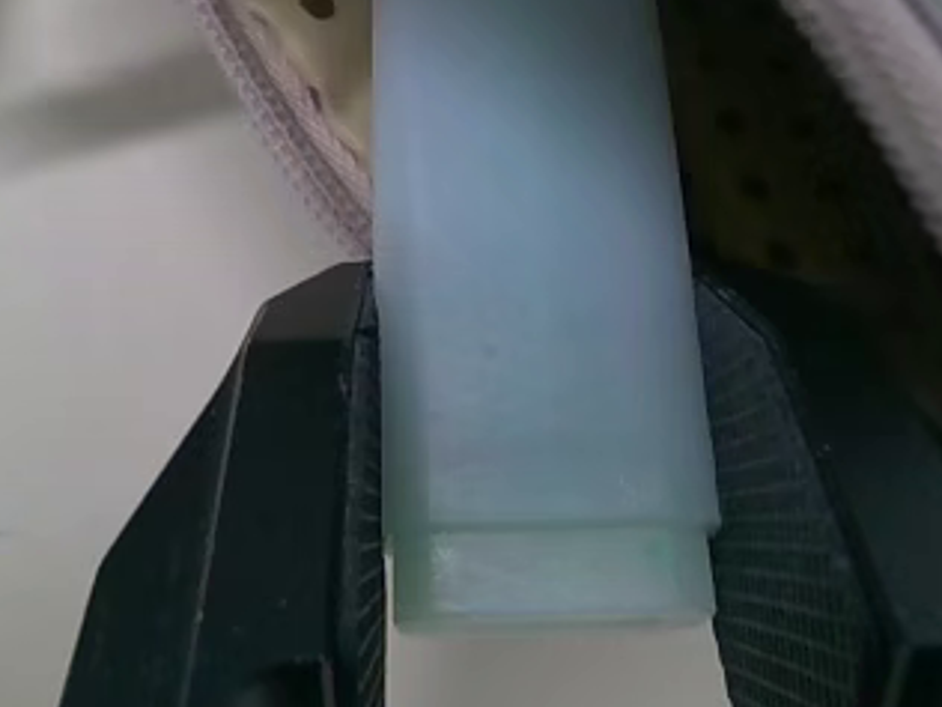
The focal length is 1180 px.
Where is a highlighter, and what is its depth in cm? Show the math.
Pixel: (532, 189)
Edge pixels: (374, 202), (680, 189)
Size in pixels = sqrt((680 - 374)^2 + (202 - 189)^2) = 306 px
Real size: about 2.2 cm
Distance = focal length * real size / size in pixels = 1180 * 2.2 / 306 = 8.5 cm
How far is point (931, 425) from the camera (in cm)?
6.7
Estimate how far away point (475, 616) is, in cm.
7.6
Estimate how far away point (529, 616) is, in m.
0.08
